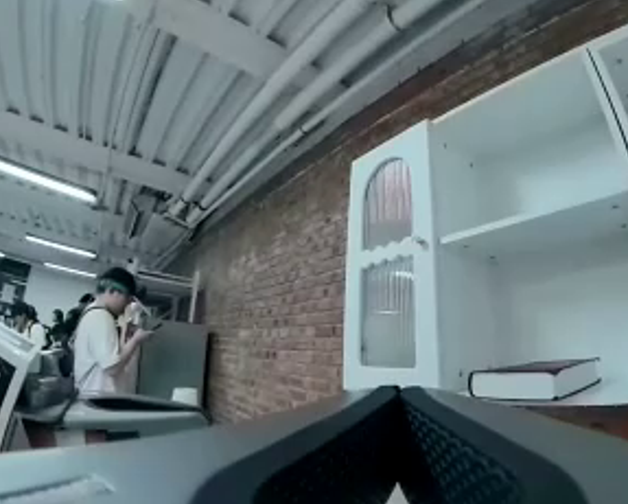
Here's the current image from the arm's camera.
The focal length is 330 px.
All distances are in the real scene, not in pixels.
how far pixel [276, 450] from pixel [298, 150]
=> Roughly 2.1 m.
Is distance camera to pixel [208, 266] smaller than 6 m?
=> Yes.
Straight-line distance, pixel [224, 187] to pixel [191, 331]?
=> roughly 1.1 m
